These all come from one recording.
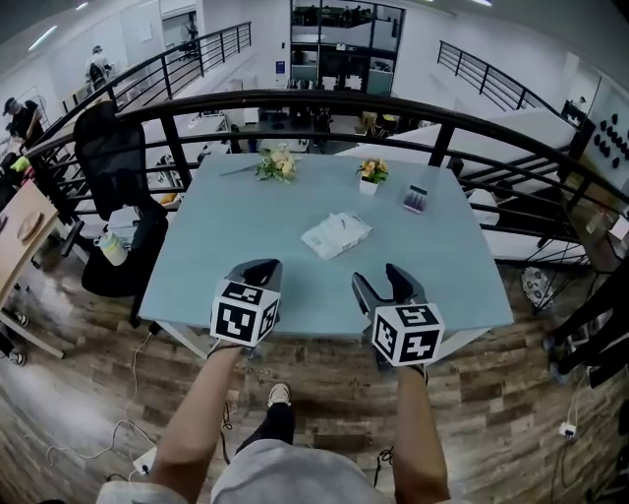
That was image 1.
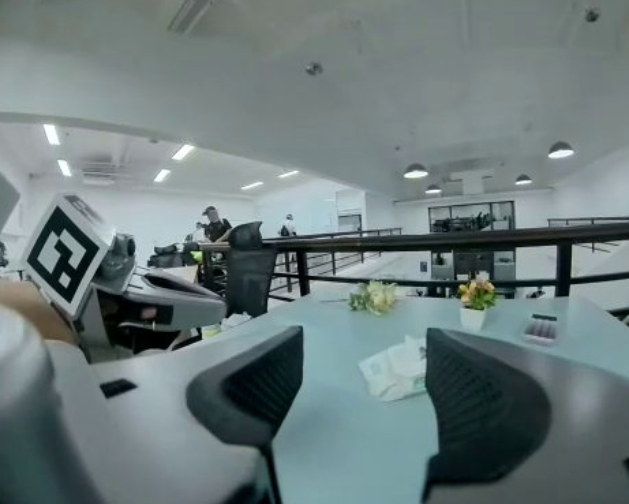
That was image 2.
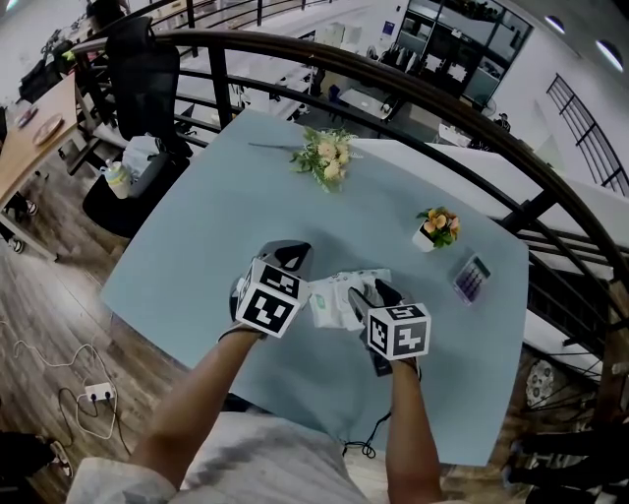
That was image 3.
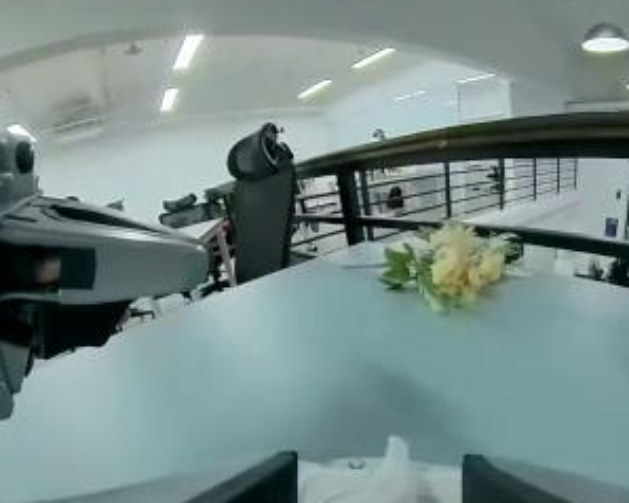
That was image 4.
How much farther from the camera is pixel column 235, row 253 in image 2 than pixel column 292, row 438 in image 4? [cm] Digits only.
125
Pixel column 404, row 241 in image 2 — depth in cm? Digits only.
87
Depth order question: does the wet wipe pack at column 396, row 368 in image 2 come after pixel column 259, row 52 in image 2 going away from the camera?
No.
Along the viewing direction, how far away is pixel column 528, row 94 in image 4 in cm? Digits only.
427
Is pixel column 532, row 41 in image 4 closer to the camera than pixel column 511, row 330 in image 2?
No.
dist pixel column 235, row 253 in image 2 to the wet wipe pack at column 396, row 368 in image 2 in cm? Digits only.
135
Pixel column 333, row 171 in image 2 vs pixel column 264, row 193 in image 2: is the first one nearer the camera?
Yes.
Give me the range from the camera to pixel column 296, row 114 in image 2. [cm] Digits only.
282
